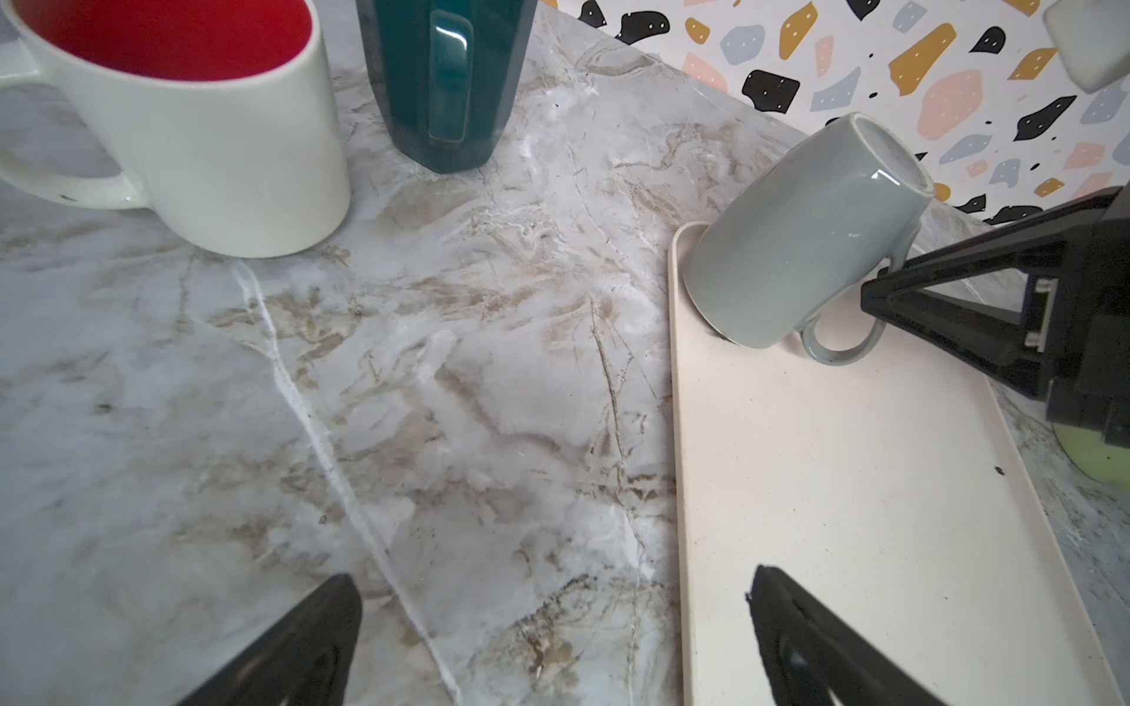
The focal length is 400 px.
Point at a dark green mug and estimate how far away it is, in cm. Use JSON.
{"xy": [445, 50], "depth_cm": 14.4}
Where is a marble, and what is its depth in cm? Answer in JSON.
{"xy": [390, 405], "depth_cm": 17.9}
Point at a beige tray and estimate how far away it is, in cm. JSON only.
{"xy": [841, 481], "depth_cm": 23.3}
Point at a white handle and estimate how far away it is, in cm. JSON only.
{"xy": [107, 192], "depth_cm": 15.8}
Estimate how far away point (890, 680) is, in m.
0.061
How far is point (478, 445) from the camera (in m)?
0.183
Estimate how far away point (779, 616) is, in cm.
8.3
